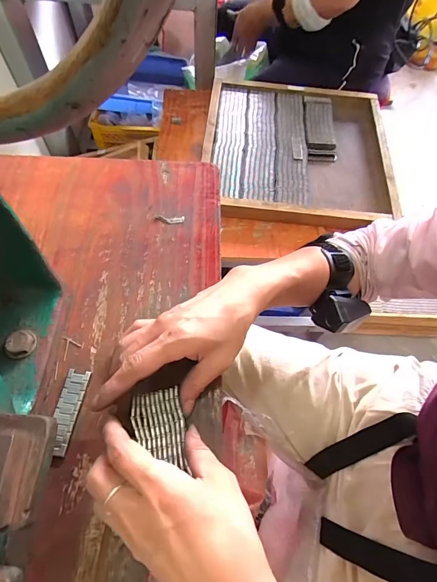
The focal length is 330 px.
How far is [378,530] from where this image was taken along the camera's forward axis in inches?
14.61

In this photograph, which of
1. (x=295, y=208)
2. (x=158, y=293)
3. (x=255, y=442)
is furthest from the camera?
(x=295, y=208)

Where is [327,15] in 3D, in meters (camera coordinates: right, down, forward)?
(0.236, -0.597, 0.717)

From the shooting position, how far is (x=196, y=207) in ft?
1.26

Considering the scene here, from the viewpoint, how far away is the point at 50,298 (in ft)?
1.00

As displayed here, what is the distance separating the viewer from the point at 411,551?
33.7 cm

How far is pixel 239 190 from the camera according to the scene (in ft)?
2.12

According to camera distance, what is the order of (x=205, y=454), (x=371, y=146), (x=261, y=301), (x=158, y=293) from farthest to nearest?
1. (x=371, y=146)
2. (x=158, y=293)
3. (x=261, y=301)
4. (x=205, y=454)

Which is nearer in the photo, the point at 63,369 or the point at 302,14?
the point at 63,369

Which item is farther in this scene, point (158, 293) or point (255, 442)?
point (255, 442)

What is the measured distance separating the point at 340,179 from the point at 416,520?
608mm

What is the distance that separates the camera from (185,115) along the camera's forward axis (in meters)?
0.79

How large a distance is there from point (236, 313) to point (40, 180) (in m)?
0.30

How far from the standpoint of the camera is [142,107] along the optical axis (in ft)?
3.46

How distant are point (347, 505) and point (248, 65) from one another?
41.94 inches

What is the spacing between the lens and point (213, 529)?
0.602 feet

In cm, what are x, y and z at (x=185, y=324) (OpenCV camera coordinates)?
(-2.5, 2.5, 24.5)

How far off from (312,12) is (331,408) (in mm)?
800

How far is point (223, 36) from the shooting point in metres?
1.02

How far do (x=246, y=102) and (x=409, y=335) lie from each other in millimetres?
888

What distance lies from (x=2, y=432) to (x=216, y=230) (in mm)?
262

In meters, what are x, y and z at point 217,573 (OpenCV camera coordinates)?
(0.000, 0.148, 0.173)

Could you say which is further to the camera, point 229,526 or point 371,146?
point 371,146
